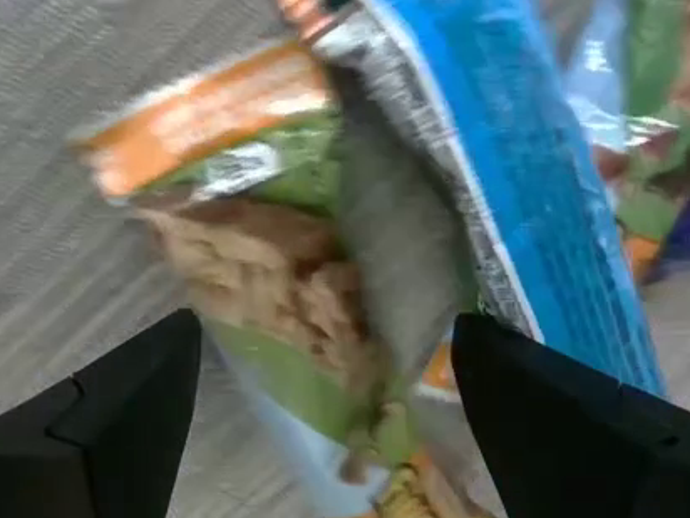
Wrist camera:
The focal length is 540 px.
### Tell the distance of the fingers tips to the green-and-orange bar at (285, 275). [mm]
26 millimetres

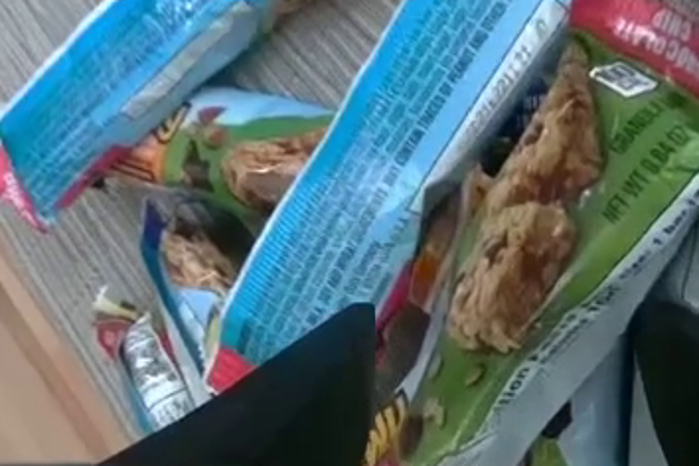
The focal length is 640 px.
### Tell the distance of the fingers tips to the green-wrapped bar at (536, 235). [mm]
17 millimetres

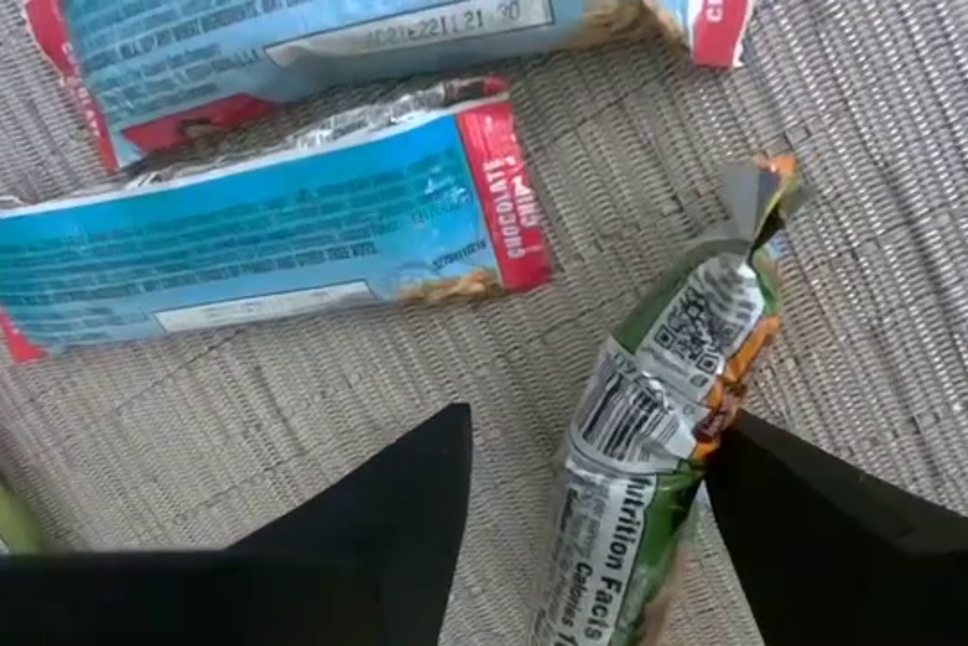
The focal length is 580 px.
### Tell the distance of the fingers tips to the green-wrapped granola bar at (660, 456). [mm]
26 millimetres

